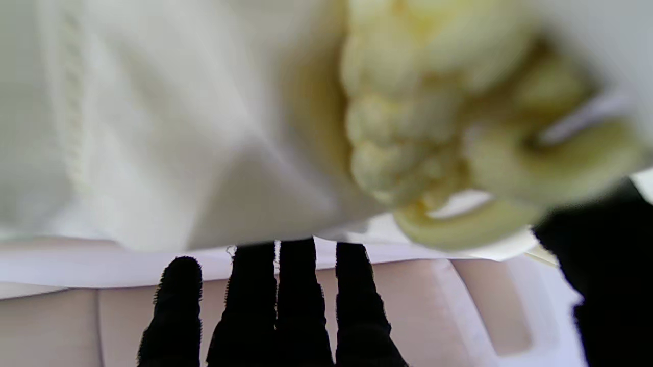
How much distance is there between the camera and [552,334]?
0.38 meters

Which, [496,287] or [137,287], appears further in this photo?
[496,287]

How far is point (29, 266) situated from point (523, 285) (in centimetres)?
60.0

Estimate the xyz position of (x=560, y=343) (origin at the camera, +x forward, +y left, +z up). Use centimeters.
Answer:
(38.2, -34.3, -22.4)

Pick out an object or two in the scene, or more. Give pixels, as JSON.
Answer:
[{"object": "knotted yellow strap", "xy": [408, 138]}]

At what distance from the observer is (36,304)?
272 millimetres

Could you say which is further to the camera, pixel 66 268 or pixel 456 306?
pixel 456 306

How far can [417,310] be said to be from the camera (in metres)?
0.35

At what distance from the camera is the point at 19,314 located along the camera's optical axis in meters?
0.27

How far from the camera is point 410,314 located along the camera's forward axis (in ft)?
1.13

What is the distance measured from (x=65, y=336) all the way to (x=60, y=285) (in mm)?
49

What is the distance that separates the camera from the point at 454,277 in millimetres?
374

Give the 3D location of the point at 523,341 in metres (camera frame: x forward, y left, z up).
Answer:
(0.370, -0.281, -0.213)

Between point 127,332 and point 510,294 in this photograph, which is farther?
point 510,294

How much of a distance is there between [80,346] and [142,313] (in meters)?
0.06

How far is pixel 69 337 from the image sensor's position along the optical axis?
26.8 cm

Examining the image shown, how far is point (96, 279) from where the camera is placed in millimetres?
279

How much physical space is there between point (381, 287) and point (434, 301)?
74 mm
